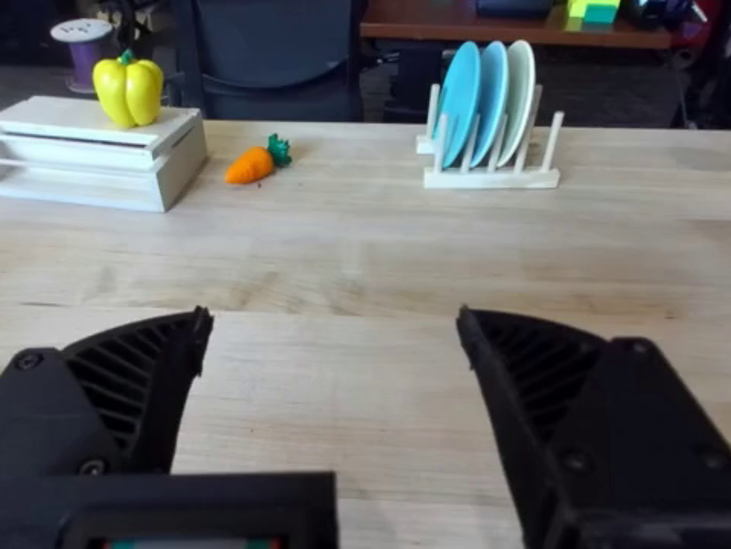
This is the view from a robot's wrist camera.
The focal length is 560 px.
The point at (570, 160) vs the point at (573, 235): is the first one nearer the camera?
Nope.
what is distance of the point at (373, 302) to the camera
I'd say 41.3 cm.
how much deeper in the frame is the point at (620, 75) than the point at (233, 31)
The point at (620, 75) is farther by 160.8 cm.
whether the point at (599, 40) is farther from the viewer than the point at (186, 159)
Yep.
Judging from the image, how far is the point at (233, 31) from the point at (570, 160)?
Somewhere around 95.6 cm.
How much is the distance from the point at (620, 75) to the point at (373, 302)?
They're about 294.1 cm apart.
